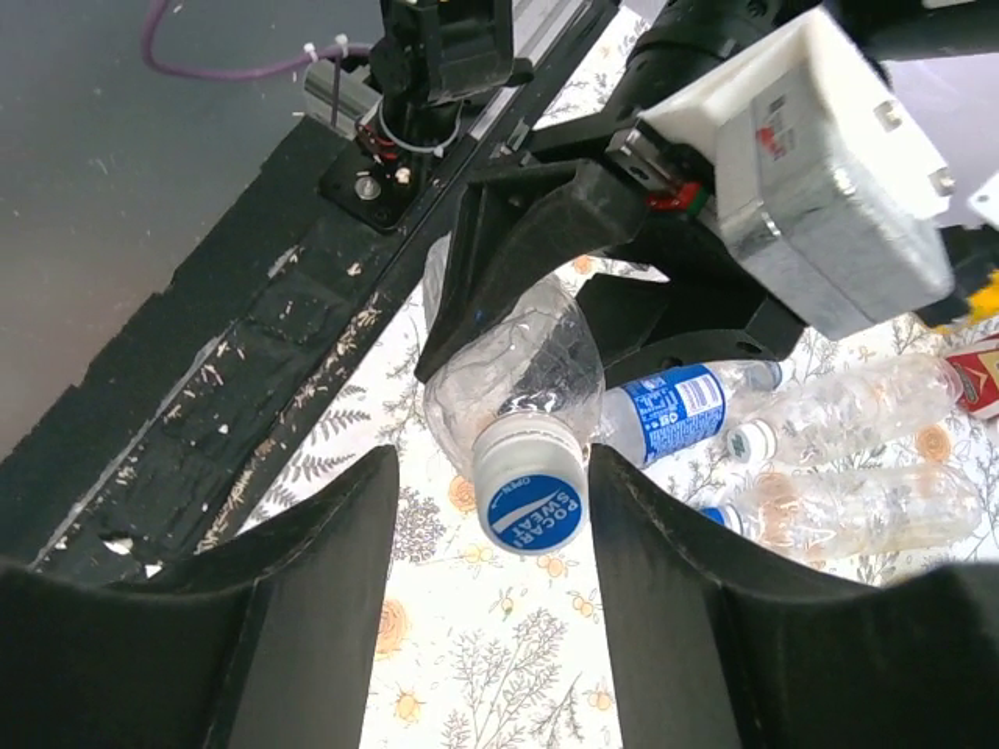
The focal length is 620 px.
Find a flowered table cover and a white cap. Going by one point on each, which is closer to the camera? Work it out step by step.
Flowered table cover: at (490, 659), depth ≈ 40.9 cm
White cap: at (528, 472), depth ≈ 15.4 cm
Depths: 15.4 < 40.9
Closer: white cap
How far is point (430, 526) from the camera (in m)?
0.424
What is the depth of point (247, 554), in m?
0.083
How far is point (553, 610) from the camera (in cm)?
42.8
